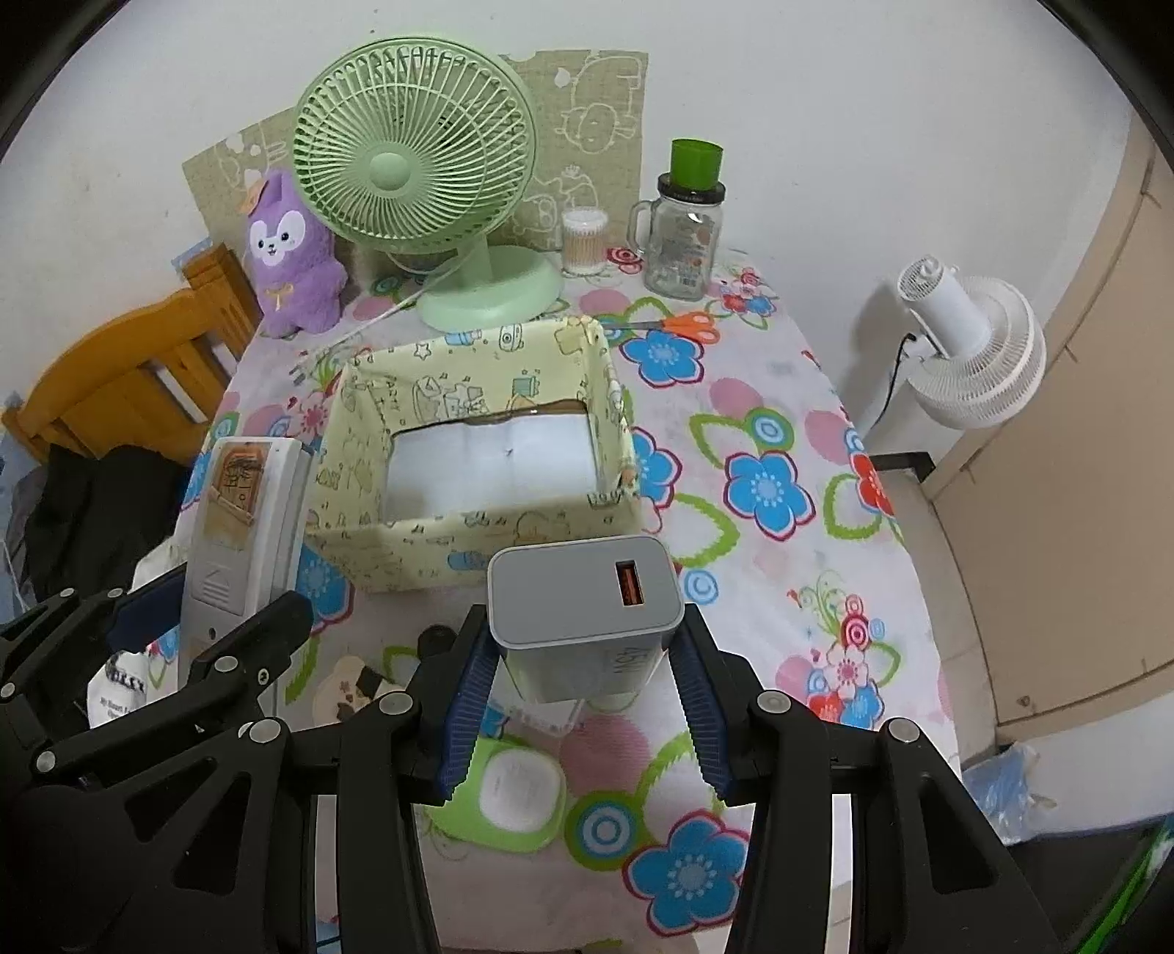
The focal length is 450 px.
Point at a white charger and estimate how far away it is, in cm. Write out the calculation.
Pixel: (585, 617)
Edge pixels: (490, 629), (683, 608)
Apparent size = sqrt((683 - 490)**2 + (629 - 608)**2) = 194 px
Physical size ~ 4.6 cm
Depth = focal length * physical size / apparent size = 450 * 4.6 / 194 = 10.7 cm
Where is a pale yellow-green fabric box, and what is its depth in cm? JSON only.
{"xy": [507, 369], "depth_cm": 33.7}
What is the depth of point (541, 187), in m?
0.474
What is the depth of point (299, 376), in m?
0.441
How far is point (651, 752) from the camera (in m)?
0.261
